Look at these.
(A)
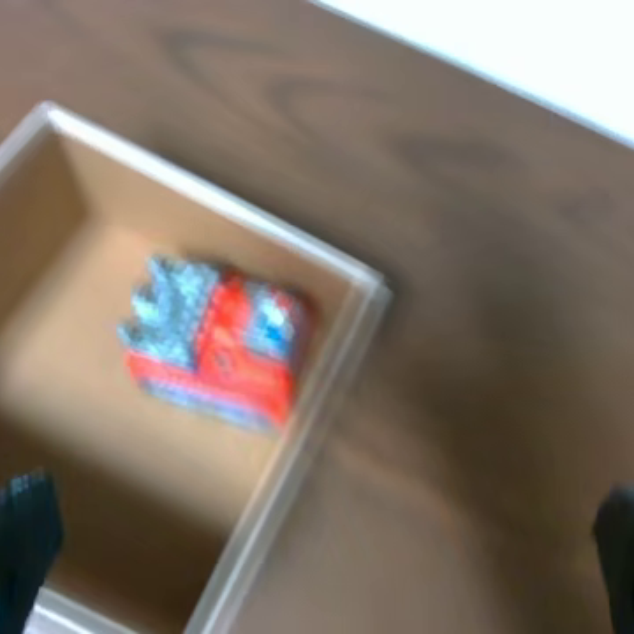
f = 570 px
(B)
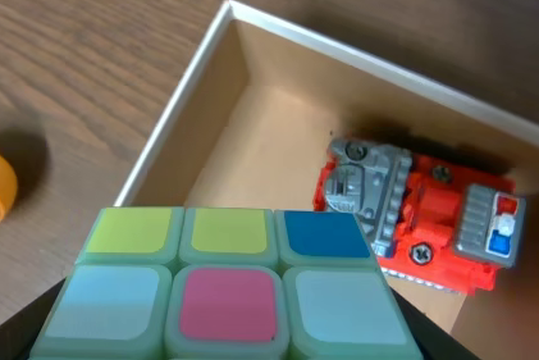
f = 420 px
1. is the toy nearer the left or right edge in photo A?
left
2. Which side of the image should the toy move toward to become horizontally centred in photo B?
left
